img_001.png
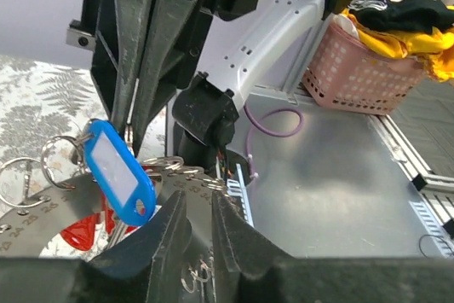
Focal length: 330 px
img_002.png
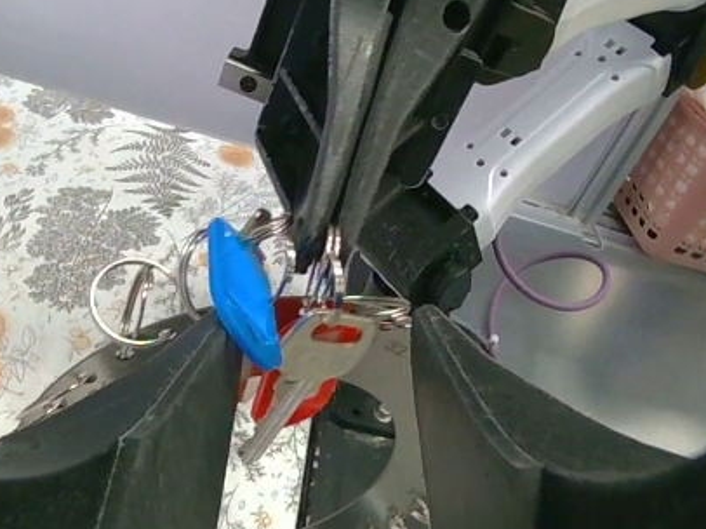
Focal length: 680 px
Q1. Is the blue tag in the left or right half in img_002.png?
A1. Left

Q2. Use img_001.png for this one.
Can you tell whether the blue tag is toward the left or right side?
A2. Left

